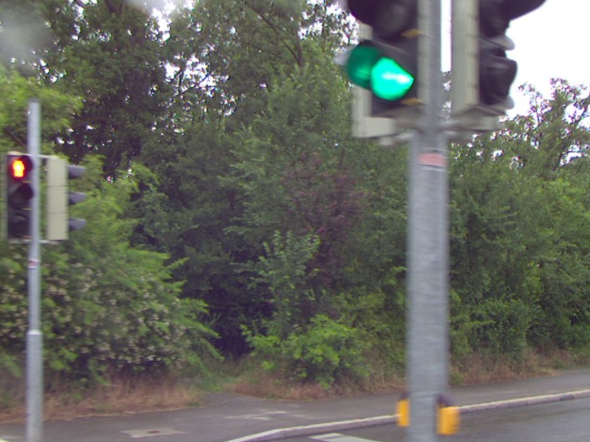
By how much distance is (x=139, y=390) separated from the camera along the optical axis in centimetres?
1121

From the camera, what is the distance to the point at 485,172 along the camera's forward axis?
15972mm

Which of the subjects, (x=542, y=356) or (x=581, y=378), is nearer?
(x=581, y=378)

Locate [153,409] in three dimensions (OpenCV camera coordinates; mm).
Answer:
(-2385, 3050, 11164)

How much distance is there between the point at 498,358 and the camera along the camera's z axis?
58.5 feet

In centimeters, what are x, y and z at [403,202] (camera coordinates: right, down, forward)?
(51, -8, 342)

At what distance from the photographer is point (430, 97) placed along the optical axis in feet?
11.6

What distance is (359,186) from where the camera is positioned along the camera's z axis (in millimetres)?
15395

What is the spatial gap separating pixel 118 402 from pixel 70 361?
41.9 inches

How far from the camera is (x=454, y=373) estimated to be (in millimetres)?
15843

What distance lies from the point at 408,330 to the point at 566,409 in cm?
893

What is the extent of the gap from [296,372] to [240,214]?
5.06 metres

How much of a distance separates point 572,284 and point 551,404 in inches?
486

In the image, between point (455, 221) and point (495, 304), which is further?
point (495, 304)

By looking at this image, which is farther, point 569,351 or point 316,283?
point 569,351

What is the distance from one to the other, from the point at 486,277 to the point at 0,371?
12.5 metres

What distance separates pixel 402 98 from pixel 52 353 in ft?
26.8

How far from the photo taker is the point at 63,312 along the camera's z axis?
33.1 feet

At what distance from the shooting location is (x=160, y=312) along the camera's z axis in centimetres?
1158

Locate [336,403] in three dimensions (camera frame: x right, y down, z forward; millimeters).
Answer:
(644, 2753, 10705)

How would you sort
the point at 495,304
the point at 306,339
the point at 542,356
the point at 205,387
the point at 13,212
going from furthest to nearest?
the point at 542,356, the point at 495,304, the point at 205,387, the point at 306,339, the point at 13,212

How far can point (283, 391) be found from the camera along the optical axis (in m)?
12.6

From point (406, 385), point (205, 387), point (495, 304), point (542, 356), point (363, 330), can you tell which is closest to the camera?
point (406, 385)
